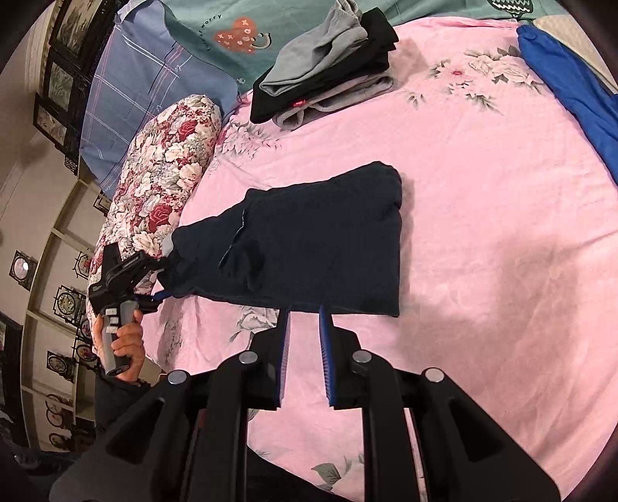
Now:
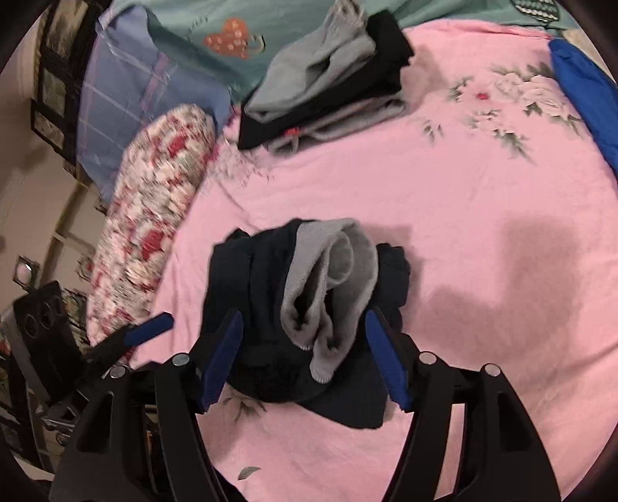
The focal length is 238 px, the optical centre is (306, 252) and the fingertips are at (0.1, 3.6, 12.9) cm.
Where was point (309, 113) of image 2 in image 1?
[315, 86]
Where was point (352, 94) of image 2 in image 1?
[350, 70]
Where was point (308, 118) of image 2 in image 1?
[314, 91]
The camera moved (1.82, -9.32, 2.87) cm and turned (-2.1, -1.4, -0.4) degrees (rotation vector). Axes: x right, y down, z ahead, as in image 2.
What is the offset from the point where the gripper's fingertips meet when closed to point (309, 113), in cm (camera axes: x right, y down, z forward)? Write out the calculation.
Match in image 1: (315, 86)
Lens distortion: too large to triangulate
Estimated depth ~ 27.4 cm
Right of the camera ~ 0.4 cm
Down from the camera ~ -18.2 cm
Offset = (right, down, depth) - fingertips = (0.4, -18.2, 27.4) - (0.1, 3.6, 12.9) = (0.3, -21.8, 14.5) cm
Is that point where the fingertips would close? no
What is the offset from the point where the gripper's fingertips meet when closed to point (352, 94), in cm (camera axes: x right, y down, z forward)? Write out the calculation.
Match in image 1: (350, 70)
Lens distortion: too large to triangulate
Estimated depth ~ 23.6 cm
Right of the camera ~ 5.5 cm
Down from the camera ~ -19.1 cm
Offset = (right, down, depth) - fingertips = (5.5, -19.1, 23.6) - (0.1, 3.6, 12.9) = (5.4, -22.7, 10.7) cm
Is that point where the fingertips would close? no
